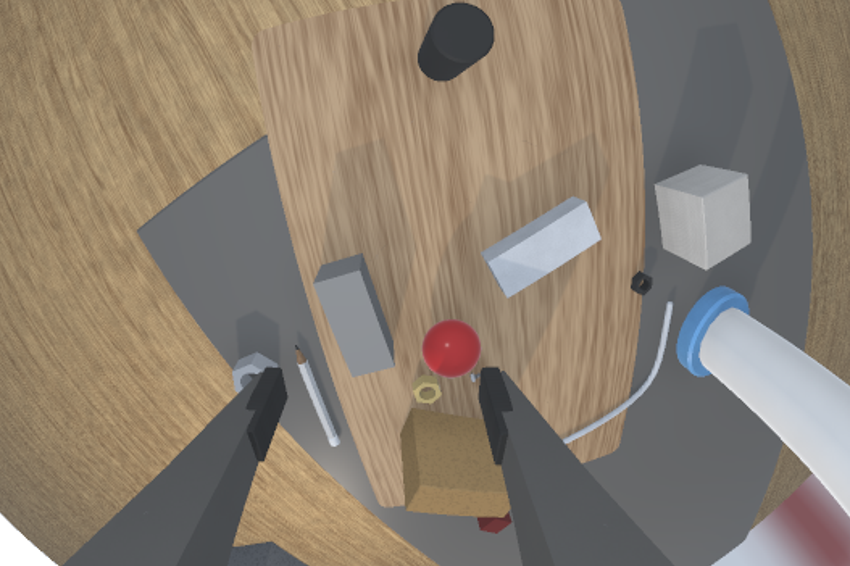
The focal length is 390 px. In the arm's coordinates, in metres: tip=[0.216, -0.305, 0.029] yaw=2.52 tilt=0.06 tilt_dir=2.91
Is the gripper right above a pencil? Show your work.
Pencil: at (316, 399)
Where the gripper would land: (380, 273)
Error right in the picture: about -0.052 m
Error up in the picture: about -0.099 m
Picture right, in the arm's axes = (cos(yaw), sin(yaw)) = (cos(2.52), sin(2.52)) = (-0.813, 0.582)
Picture up, in the arm's axes = (-sin(yaw), cos(yaw)) = (-0.582, -0.813)
Move = error right * picture right + error up * picture up = -0.052 * (-0.813, 0.582) + (-0.099) * (-0.582, -0.813) = (0.100, 0.050) m
New position = tip + move = (0.216, -0.305) + (0.100, 0.050) = (0.316, -0.255) m
Length of the move = sqrt(0.100^2 + 0.050^2) = 0.112 m
Lined up (within 0.02 m)? 0.112 >= 0.02, so no
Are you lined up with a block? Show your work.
Block: at (355, 315)
Where the gripper would land: (380, 273)
Error right in the picture: about -0.015 m
Error up in the picture: about -0.013 m
Picture right, in the arm's axes = (cos(yaw), sin(yaw)) = (cos(2.52), sin(2.52)) = (-0.813, 0.582)
Picture up, in the arm's axes = (-sin(yaw), cos(yaw)) = (-0.582, -0.813)
Move = error right * picture right + error up * picture up = -0.015 * (-0.813, 0.582) + (-0.013) * (-0.582, -0.813) = (0.020, 0.002) m
New position = tip + move = (0.216, -0.305) + (0.020, 0.002) = (0.236, -0.303) m
Length of the move = sqrt(0.020^2 + 0.002^2) = 0.02010 m
Lined up (within 0.02 m)? 0.02010 >= 0.02, so no
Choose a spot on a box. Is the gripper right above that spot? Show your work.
Box: at (450, 466)
Where the gripper would land: (380, 273)
Error right in the picture: about 0.043 m
Error up in the picture: about -0.122 m
Picture right, in the arm's axes = (cos(yaw), sin(yaw)) = (cos(2.52), sin(2.52)) = (-0.813, 0.582)
Picture up, in the arm's axes = (-sin(yaw), cos(yaw)) = (-0.582, -0.813)
Move = error right * picture right + error up * picture up = 0.043 * (-0.813, 0.582) + (-0.122) * (-0.582, -0.813) = (0.036, 0.124) m
New position = tip + move = (0.216, -0.305) + (0.036, 0.124) = (0.252, -0.181) m
Length of the move = sqrt(0.036^2 + 0.124^2) = 0.129 m
Lined up (within 0.02 m)? 0.129 >= 0.02, so no
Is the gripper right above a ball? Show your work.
Ball: at (450, 349)
Where the gripper would land: (380, 273)
Error right in the picture: about 0.042 m
Error up in the picture: about -0.038 m
Picture right, in the arm's axes = (cos(yaw), sin(yaw)) = (cos(2.52), sin(2.52)) = (-0.813, 0.582)
Picture up, in the arm's axes = (-sin(yaw), cos(yaw)) = (-0.582, -0.813)
Move = error right * picture right + error up * picture up = 0.042 * (-0.813, 0.582) + (-0.038) * (-0.582, -0.813) = (-0.012, 0.055) m
New position = tip + move = (0.216, -0.305) + (-0.012, 0.055) = (0.204, -0.250) m
Length of the move = sqrt((-0.012)^2 + 0.055^2) = 0.056 m
Lined up (within 0.02 m)? 0.056 >= 0.02, so no
